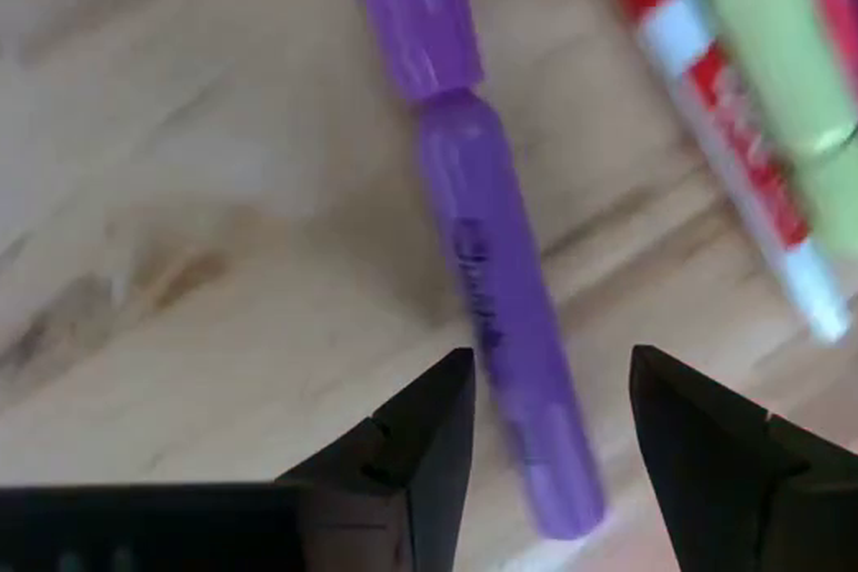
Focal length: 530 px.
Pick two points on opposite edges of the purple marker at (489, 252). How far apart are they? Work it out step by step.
Actual span ~ 1.7 cm
Opposite edges: (451, 265), (532, 238)
Apparent span = sqrt((532 - 451)**2 + (265 - 238)**2) = 85 px
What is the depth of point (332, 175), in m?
0.103
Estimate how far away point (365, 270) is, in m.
0.109
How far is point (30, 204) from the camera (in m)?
0.092
